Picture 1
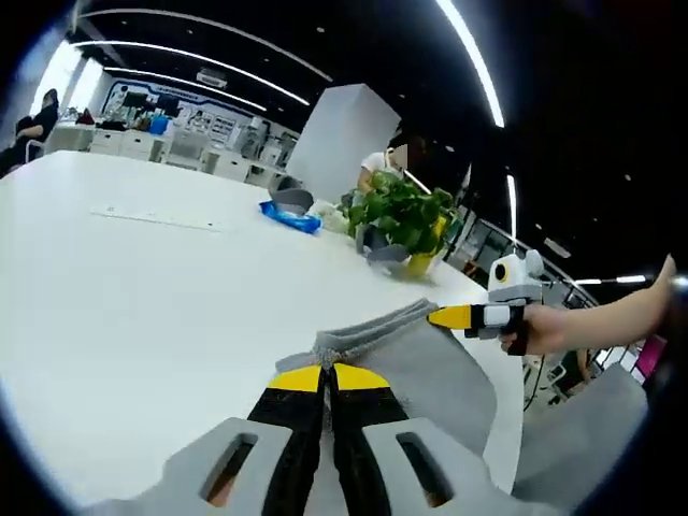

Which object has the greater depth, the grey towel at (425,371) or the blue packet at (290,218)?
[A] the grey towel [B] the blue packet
B

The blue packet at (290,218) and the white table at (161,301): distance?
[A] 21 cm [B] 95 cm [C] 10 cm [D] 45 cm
D

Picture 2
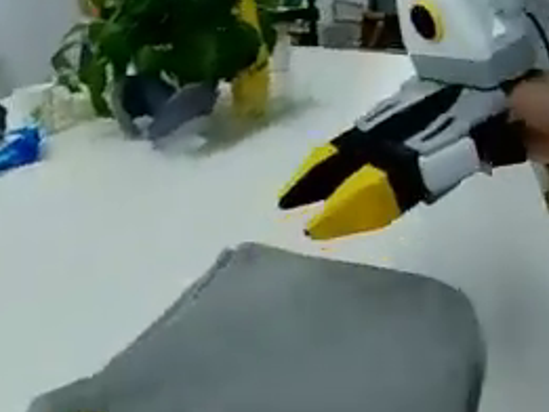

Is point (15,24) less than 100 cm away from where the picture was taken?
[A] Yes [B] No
B

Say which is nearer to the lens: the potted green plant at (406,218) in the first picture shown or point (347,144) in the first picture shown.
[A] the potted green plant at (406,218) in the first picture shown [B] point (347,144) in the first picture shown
A

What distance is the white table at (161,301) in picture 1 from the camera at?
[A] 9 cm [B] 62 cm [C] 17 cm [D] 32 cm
C

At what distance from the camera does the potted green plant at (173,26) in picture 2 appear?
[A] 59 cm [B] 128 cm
A

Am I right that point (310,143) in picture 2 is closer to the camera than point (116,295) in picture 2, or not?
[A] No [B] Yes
A

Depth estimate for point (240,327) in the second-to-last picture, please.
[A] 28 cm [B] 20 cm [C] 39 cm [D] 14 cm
B

